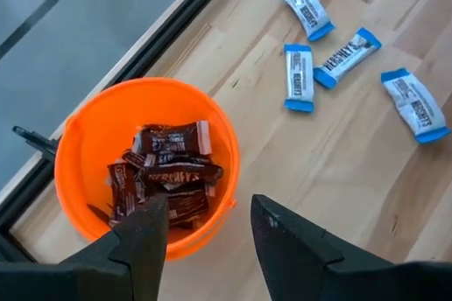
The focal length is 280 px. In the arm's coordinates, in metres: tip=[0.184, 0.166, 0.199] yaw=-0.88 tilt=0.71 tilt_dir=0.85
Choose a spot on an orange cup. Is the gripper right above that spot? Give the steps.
Orange cup: pixel (144, 101)
Spot straight below the gripper: (224, 244)
Offset right in the image ≈ -0.065 m
Offset up in the image ≈ 0.122 m
Image right, in the arm's axes = (cos(yaw), sin(yaw)) = (cos(-0.88), sin(-0.88)) = (0.637, -0.771)
Image up, in the arm's axes = (-sin(yaw), cos(yaw)) = (0.771, 0.637)
Move = offset right × image right + offset up × image up = -0.065 × (0.637, -0.771) + 0.122 × (0.771, 0.637) = (0.053, 0.128) m
Goal = tip + move = (0.184, 0.166) + (0.053, 0.128) = (0.237, 0.294) m
Distance to move = √(0.053² + 0.128²) = 0.139 m
Lined up (within 0.02 m)? 0.139 ≥ 0.02, so no
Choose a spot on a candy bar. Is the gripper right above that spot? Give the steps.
Candy bar: pixel (299, 101)
Spot straight below the gripper: (224, 244)
Offset right in the image ≈ 0.096 m
Offset up in the image ≈ 0.159 m
Image right, in the arm's axes = (cos(yaw), sin(yaw)) = (cos(-0.88), sin(-0.88)) = (0.637, -0.771)
Image up, in the arm's axes = (-sin(yaw), cos(yaw)) = (0.771, 0.637)
Move = offset right × image right + offset up × image up = 0.096 × (0.637, -0.771) + 0.159 × (0.771, 0.637) = (0.184, 0.027) m
Goal = tip + move = (0.184, 0.166) + (0.184, 0.027) = (0.368, 0.193) m
Distance to move = √(0.184² + 0.027²) = 0.186 m
Lined up (within 0.02 m)? 0.186 ≥ 0.02, so no
